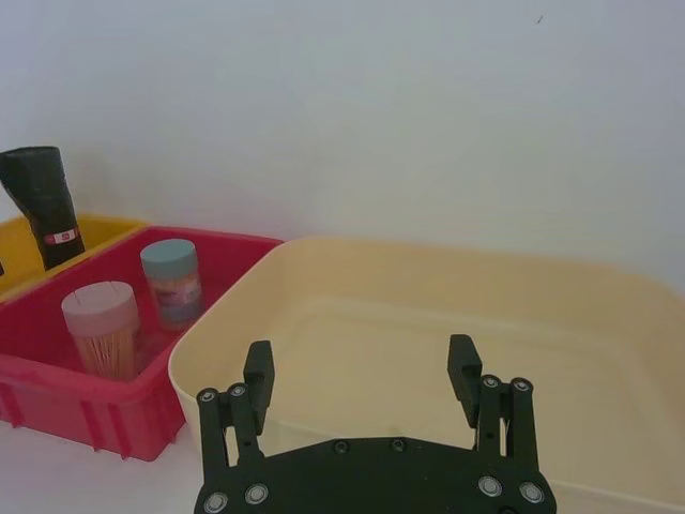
How far do you reckon the spot at [300, 135] is from the spot at [55, 89] (cm)? Format: JSON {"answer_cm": 29.4}
How far do you reckon the spot at [313, 232] is from the spot at [399, 287] (cm)? Format: JSON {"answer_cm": 10.9}
How far do you reckon the spot at [314, 154] is from the spot at [404, 344] (cm)? Format: JSON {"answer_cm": 20.3}
